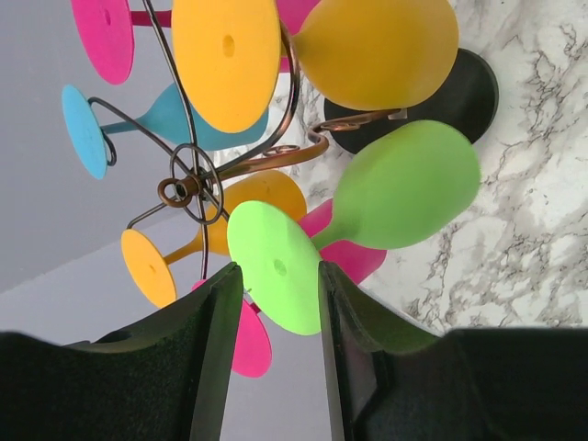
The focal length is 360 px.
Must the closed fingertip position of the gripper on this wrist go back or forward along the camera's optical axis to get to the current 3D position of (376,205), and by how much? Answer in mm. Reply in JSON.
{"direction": "forward", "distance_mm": 61}

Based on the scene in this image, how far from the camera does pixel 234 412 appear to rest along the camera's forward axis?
0.455 meters

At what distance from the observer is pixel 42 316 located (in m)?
0.539

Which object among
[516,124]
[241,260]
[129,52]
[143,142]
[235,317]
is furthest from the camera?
[143,142]

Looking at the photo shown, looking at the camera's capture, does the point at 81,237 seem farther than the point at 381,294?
Yes

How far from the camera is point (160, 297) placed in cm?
30.5

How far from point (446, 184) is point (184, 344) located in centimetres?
20.3

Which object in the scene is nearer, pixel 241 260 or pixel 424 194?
pixel 241 260

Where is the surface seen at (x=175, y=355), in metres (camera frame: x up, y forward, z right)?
(-0.025, 0.069, -0.023)

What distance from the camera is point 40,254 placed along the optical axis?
1.949 ft

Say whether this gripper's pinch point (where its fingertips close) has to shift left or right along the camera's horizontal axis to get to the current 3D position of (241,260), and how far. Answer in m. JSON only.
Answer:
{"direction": "left", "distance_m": 0.022}

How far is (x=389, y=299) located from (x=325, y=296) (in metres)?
0.506

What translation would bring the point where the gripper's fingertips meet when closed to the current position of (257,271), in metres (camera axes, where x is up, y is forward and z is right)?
(-0.005, 0.033, -0.013)

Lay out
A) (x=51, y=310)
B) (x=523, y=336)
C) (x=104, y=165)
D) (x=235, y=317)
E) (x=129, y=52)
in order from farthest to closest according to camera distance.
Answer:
(x=51, y=310)
(x=104, y=165)
(x=129, y=52)
(x=235, y=317)
(x=523, y=336)

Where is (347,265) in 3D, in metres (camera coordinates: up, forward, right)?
(-0.033, 0.304, 0.042)

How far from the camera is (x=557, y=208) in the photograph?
0.391 meters

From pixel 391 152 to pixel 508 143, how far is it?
24.7 cm

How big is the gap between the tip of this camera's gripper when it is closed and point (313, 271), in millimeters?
17

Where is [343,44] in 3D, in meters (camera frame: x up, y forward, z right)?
(0.099, 0.196, 0.025)

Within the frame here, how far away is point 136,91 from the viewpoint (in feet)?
1.968

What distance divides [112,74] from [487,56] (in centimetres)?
36.5

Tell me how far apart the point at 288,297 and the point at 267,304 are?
1.7 centimetres

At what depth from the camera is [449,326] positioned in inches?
21.13

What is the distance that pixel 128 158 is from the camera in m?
0.645

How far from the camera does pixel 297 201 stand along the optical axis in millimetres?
386

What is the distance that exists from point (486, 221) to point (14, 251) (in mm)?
691

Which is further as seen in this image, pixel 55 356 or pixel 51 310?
pixel 51 310
